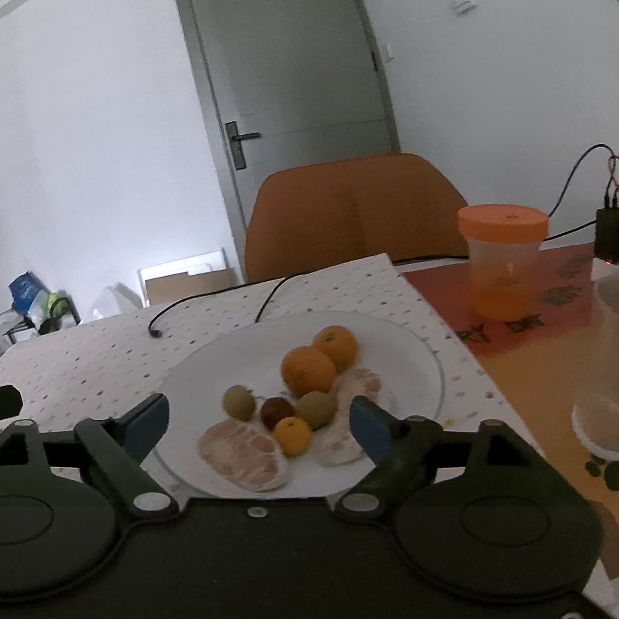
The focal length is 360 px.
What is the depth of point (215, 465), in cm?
20.8
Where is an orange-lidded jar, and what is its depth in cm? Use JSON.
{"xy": [502, 262], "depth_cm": 27.5}
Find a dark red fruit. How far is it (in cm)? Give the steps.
Pixel: (276, 411)
Endpoints: (261, 420), (289, 402)
Size in the image = √((289 − 261)² + (420 − 402)²) = 33 px
Real size ≈ 2.3 cm
Depth = focal length × real size ÷ size in the image = 360 × 2.3 ÷ 33 = 25.1 cm
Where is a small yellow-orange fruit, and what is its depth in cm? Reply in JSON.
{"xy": [292, 435], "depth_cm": 20.8}
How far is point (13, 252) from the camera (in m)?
1.711
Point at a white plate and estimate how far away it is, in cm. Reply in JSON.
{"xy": [403, 352], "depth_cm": 24.9}
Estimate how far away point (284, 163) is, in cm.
152.0
